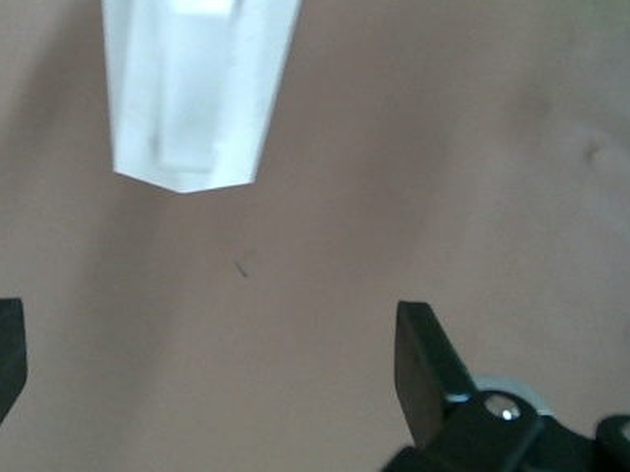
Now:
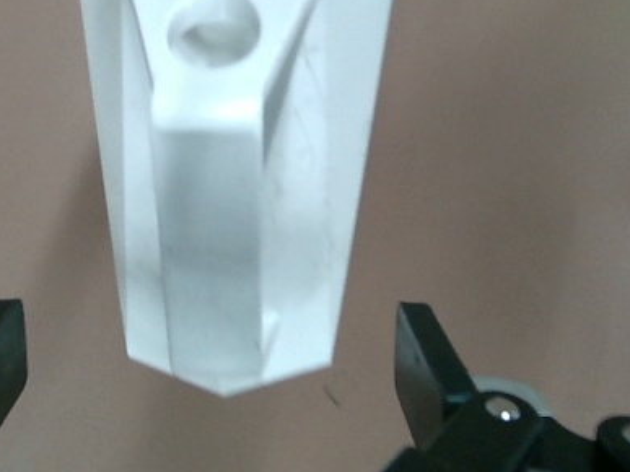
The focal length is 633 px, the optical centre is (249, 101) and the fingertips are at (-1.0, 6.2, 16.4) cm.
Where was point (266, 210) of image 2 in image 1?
[224, 72]
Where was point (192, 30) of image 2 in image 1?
out of view
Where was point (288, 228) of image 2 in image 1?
[235, 87]
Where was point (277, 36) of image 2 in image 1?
out of view
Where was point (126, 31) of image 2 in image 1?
out of view
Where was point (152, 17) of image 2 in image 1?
out of view
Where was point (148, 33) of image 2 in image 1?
out of view
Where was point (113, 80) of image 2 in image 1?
out of view
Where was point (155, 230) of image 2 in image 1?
[149, 81]
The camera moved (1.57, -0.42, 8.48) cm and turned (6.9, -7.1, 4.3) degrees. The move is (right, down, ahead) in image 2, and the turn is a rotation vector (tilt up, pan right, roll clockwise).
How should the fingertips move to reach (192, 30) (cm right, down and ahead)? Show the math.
In image 1: out of view, so can't triangulate
Depth ≈ 14.7 cm
Right of the camera = (x - centre x) × depth / focal length = (192 - 249) × 14.7 / 633 = -1.3 cm
Down from the camera = (y - centre y) × depth / focal length = (30 - 101) × 14.7 / 633 = -1.6 cm
Offset = (right, down, depth) - fingertips = (-1.3, -1.6, 14.7) - (-1.0, 6.2, 16.4) = (-0.3, -7.8, -1.7) cm
Is that point where the fingertips would close? no
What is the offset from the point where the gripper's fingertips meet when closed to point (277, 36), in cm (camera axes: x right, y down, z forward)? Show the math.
In image 1: out of view, so can't triangulate
Depth ≈ 14.7 cm
Right of the camera = (x - centre x) × depth / focal length = (277 - 249) × 14.7 / 633 = 0.7 cm
Down from the camera = (y - centre y) × depth / focal length = (36 - 101) × 14.7 / 633 = -1.5 cm
Offset = (right, down, depth) - fingertips = (0.7, -1.5, 14.7) - (-1.0, 6.2, 16.4) = (1.7, -7.7, -1.7) cm
Is that point where the fingertips would close? no
